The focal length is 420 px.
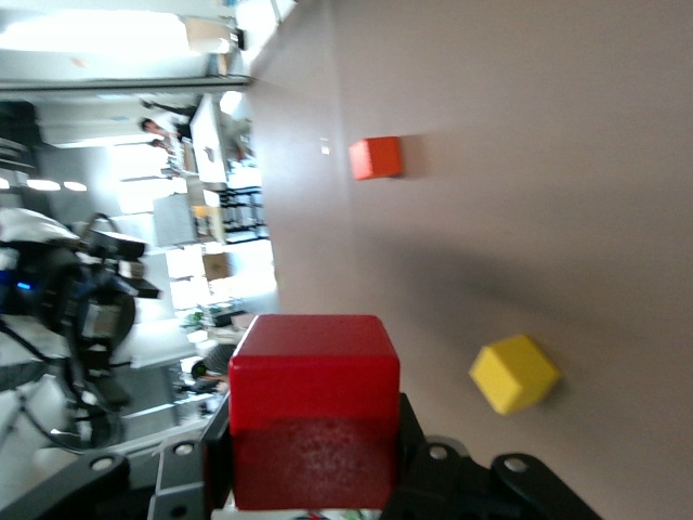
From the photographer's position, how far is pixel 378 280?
0.696 metres

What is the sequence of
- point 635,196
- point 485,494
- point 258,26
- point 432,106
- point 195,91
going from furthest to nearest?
point 195,91 → point 258,26 → point 432,106 → point 635,196 → point 485,494

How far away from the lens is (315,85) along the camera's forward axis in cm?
80.2

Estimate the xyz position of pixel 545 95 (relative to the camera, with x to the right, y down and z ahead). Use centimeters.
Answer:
(16.0, -13.6, 34.0)

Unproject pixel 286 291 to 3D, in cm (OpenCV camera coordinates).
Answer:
(-20.2, 9.7, 135.6)

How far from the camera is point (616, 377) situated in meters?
0.325

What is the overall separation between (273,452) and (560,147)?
1.057ft

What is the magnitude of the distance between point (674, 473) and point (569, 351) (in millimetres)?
106

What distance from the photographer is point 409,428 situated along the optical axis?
12.9 cm

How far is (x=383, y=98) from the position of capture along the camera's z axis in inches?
22.77

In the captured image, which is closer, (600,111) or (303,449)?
(303,449)

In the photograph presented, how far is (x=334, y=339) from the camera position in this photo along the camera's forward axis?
136mm

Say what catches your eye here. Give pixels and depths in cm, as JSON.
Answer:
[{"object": "red block", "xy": [315, 369], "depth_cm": 12.1}]

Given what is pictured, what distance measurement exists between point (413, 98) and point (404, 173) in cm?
9.8

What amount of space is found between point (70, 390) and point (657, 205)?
529 millimetres

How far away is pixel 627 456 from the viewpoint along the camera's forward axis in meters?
0.328

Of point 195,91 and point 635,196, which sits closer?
point 635,196

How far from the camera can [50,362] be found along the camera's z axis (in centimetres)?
40.5
